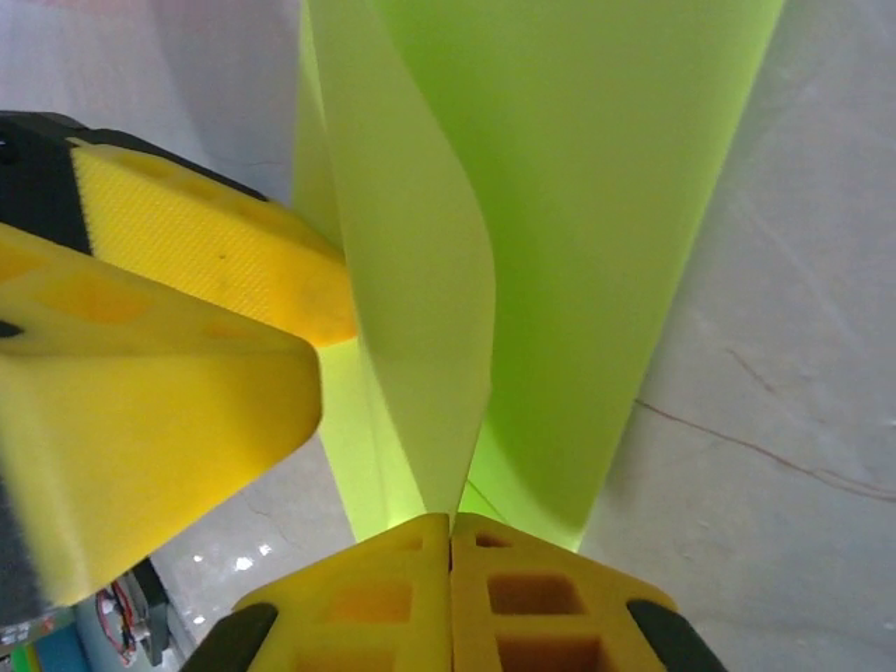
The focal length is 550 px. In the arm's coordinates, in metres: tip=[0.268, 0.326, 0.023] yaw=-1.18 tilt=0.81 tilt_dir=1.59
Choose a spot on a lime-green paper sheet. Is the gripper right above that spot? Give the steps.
Lime-green paper sheet: at (508, 161)
Where the gripper would land: (493, 520)
Gap right in the picture ~ 0.005 m
Gap up in the picture ~ 0.063 m
Picture right, in the arm's axes = (cos(yaw), sin(yaw)) = (cos(-1.18), sin(-1.18)) = (0.381, -0.925)
Picture up, in the arm's axes = (-sin(yaw), cos(yaw)) = (0.925, 0.381)
Move = gap right * picture right + gap up * picture up = 0.005 * (0.381, -0.925) + 0.063 * (0.925, 0.381) = (0.060, 0.019) m
Target = tip + move = (0.268, 0.326) + (0.060, 0.019) = (0.328, 0.345) m
Distance to move = sqrt(0.060**2 + 0.019**2) = 0.063 m
Lined up (within 0.02 m)? 0.063 >= 0.02, so no
